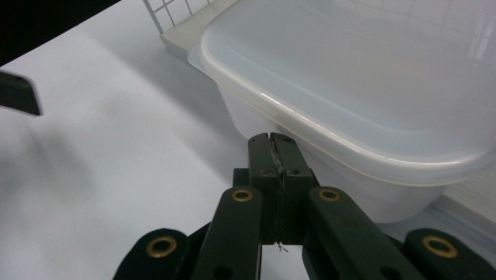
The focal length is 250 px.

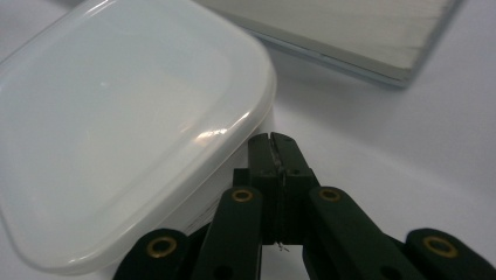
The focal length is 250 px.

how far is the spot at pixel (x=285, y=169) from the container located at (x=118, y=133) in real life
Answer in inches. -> The spot at pixel (x=285, y=169) lies at a distance from the container located at (x=118, y=133) of about 5.4 inches.
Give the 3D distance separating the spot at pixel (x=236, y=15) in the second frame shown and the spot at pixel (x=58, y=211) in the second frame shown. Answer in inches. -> The spot at pixel (x=58, y=211) in the second frame shown lies at a distance from the spot at pixel (x=236, y=15) in the second frame shown of about 6.9 inches.
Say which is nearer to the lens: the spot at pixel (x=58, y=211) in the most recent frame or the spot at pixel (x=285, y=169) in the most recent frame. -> Weighing the spot at pixel (x=58, y=211) in the most recent frame against the spot at pixel (x=285, y=169) in the most recent frame for camera distance, the nearer is the spot at pixel (x=285, y=169) in the most recent frame.
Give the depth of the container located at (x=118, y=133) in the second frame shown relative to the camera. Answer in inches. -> The range from the camera to the container located at (x=118, y=133) in the second frame shown is 6.9 inches.
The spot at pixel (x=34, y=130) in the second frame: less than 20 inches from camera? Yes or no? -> Yes.
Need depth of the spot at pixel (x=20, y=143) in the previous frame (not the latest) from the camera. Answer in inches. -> From the lens, the spot at pixel (x=20, y=143) in the previous frame (not the latest) is about 9.0 inches away.
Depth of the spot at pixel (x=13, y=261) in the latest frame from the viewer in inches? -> The spot at pixel (x=13, y=261) in the latest frame is at a depth of 5.9 inches.
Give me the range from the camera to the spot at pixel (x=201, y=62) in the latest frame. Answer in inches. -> Measured from the camera, the spot at pixel (x=201, y=62) in the latest frame is 7.4 inches away.
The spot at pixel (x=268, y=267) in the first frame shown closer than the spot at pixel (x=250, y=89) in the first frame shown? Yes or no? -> No.
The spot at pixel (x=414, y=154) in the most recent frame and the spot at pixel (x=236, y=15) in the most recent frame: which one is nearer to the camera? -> Checking the spot at pixel (x=414, y=154) in the most recent frame against the spot at pixel (x=236, y=15) in the most recent frame, the one with less depth is the spot at pixel (x=414, y=154) in the most recent frame.
